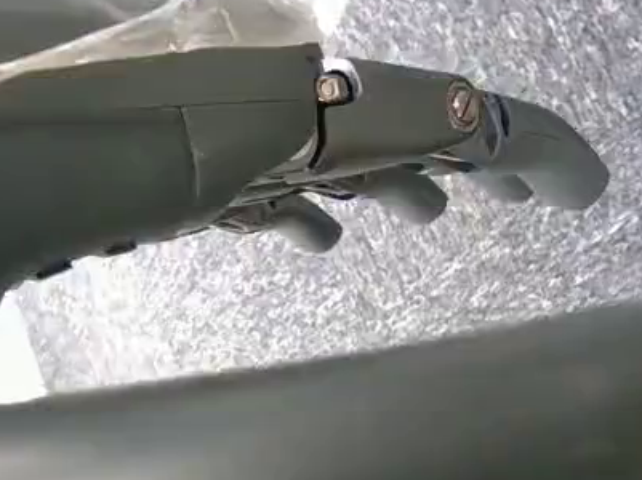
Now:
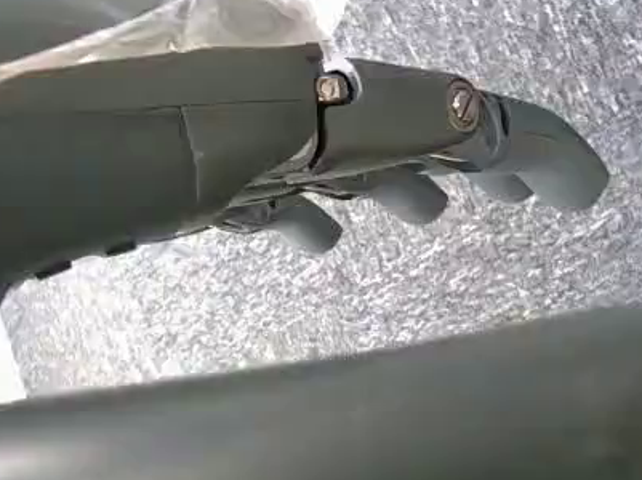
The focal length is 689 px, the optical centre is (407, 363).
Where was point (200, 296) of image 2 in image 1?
[228, 333]
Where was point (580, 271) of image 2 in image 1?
[601, 276]
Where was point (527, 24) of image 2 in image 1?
[531, 39]
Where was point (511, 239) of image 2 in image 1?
[529, 250]
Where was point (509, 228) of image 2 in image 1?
[527, 239]
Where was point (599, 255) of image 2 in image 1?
[619, 258]
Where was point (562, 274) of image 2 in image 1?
[583, 281]
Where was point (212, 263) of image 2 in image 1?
[237, 299]
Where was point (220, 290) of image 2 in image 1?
[246, 325]
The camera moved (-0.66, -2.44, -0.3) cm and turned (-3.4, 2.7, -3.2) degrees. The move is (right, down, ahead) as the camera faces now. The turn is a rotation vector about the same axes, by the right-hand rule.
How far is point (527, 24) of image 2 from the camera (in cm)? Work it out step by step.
Same point in image 1: (531, 39)
Lens distortion: small
Without the rotation = (531, 39) rotated by (3.4, -2.7, 3.2) degrees = (520, -3)
Shift in y = -3 - 24 = -27 px
Pixels from centre = -3 - 363 = -366 px
Depth = (focal length * move down - pixels from centre * move ahead) / shift = (689 * (-2.44) - (-366) * (-0.3)) / (-27) = (-1681.16 - 109.8) / (-27) = -1790.96 / (-27) = 66.3 cm
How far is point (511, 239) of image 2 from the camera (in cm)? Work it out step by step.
Same point in image 1: (529, 250)
Lens distortion: small
Without the rotation = (529, 250) rotated by (3.4, -2.7, 3.2) degrees = (504, 215)
Shift in y = 215 - 239 = -24 px
Pixels from centre = 215 - 363 = -148 px
Depth = (focal length * move down - pixels from centre * move ahead) / shift = (689 * (-2.44) - (-148) * (-0.3)) / (-24) = (-1681.16 - 44.4) / (-24) = -1725.56 / (-24) = 71.9 cm
